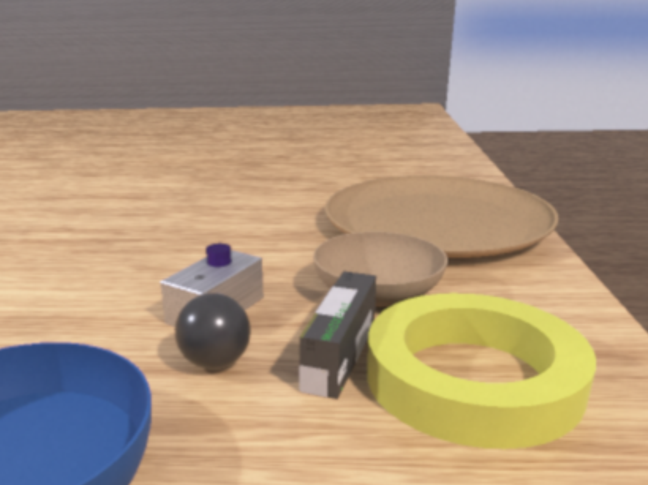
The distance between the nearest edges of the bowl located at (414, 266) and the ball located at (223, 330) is 69mm.
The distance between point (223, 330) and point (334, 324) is 58mm.
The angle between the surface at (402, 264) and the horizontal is 41°.
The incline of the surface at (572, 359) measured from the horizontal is 0°.
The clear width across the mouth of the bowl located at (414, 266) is 86mm.
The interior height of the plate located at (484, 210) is 13mm.
